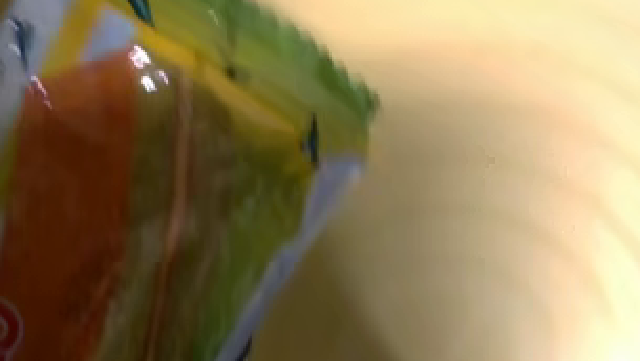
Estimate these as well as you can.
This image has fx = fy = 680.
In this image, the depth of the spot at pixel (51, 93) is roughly 85mm.
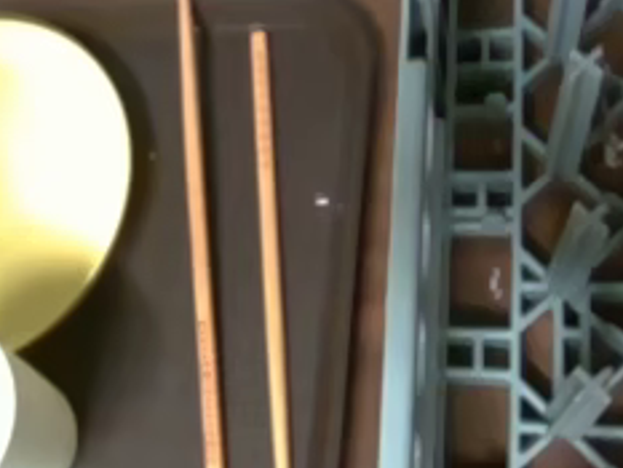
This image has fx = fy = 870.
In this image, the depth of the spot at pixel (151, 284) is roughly 390mm.
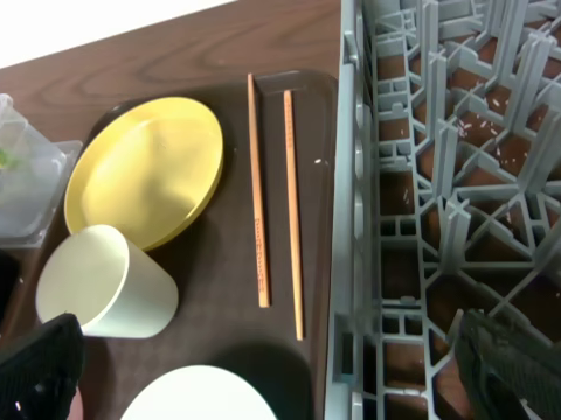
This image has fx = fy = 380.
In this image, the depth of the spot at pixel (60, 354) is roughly 84mm.
